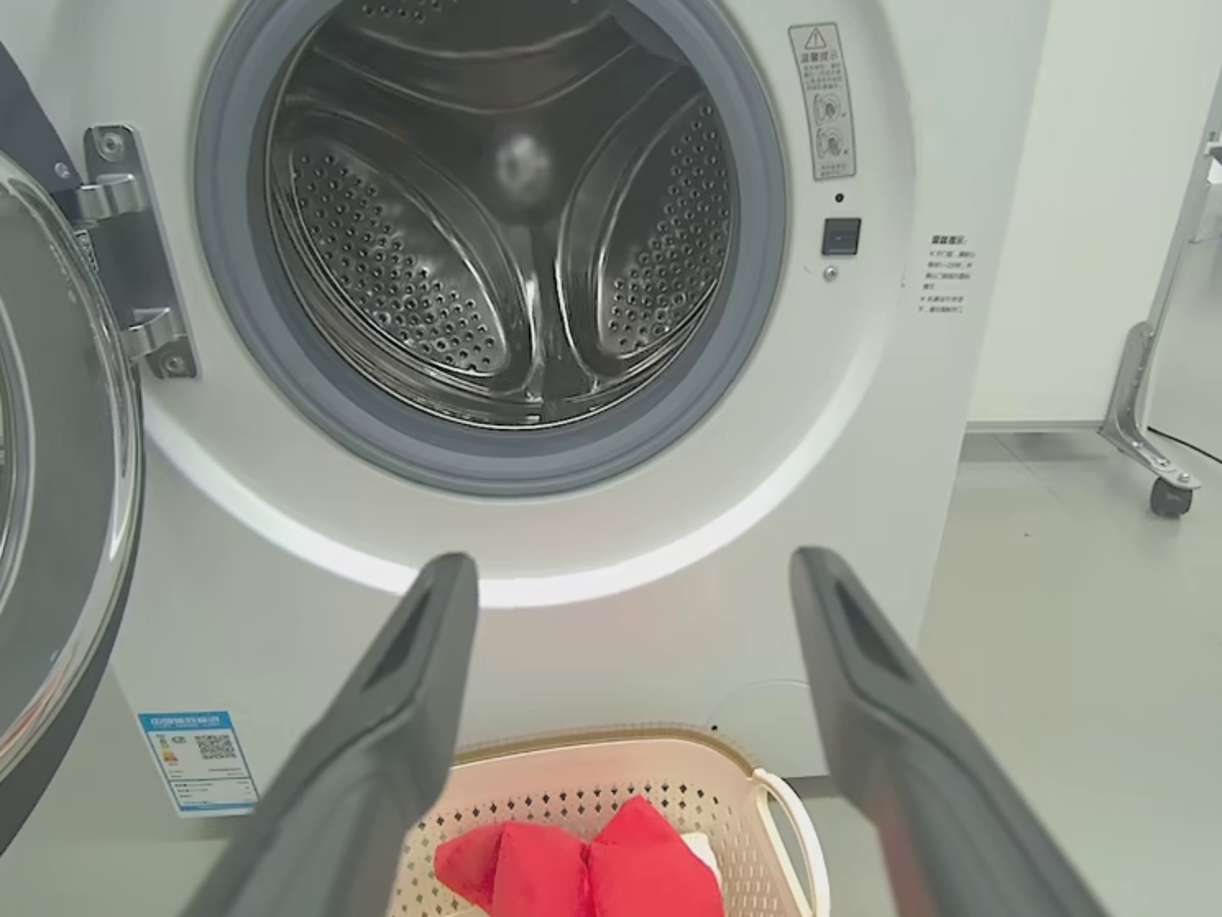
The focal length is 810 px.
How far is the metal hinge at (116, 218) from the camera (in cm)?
42.7
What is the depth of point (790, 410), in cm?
49.4
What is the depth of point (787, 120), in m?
0.415
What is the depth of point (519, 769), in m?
0.543
